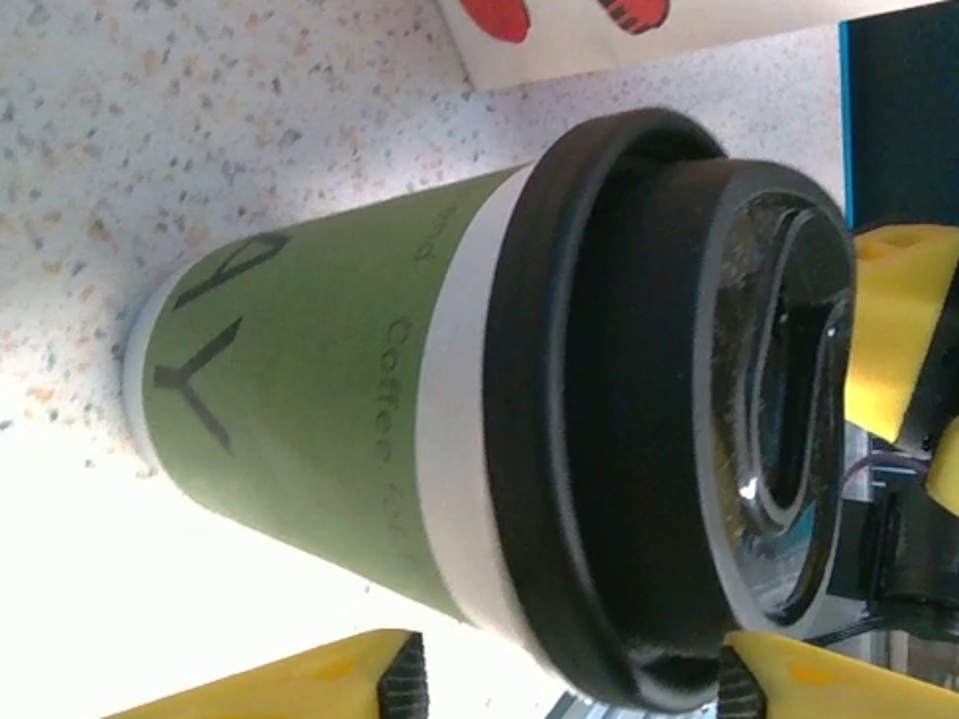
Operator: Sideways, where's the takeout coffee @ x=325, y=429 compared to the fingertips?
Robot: Left: 1.4 inches
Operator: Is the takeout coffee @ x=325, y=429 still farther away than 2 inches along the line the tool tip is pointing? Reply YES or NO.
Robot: NO
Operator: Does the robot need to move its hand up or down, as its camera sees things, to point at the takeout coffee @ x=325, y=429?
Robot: Up
